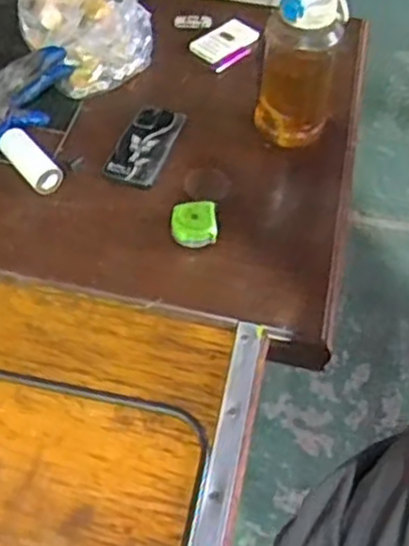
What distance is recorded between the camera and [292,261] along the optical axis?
0.943 m

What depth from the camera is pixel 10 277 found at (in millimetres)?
909

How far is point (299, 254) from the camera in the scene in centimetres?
95.1

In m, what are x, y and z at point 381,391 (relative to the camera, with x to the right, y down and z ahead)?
(0.384, 0.258, 1.670)

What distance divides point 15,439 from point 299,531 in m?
0.454

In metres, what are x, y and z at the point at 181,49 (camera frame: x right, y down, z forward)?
(-0.037, -0.358, 1.196)

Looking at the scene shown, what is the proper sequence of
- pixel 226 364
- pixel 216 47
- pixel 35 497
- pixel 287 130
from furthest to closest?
pixel 216 47, pixel 287 130, pixel 226 364, pixel 35 497

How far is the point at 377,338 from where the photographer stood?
5.789 ft

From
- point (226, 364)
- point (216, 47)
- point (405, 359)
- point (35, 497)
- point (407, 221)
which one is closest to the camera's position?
point (35, 497)

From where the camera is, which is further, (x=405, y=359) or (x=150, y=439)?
(x=405, y=359)

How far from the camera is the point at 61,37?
1.150 m

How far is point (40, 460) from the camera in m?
0.767

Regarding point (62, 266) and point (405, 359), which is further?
point (405, 359)

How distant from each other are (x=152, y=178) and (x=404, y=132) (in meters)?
1.451

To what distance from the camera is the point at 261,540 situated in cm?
148.7

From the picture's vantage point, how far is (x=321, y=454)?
5.296 feet

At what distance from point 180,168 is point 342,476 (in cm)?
67.7

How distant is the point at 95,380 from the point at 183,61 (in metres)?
0.584

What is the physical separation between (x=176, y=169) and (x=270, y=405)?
0.800 metres

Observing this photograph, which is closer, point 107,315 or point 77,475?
point 77,475

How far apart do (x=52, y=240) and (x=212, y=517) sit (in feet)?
1.335

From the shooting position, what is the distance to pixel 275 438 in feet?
5.360

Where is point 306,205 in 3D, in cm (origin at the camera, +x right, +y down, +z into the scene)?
(13.5, -9.0, 100.2)
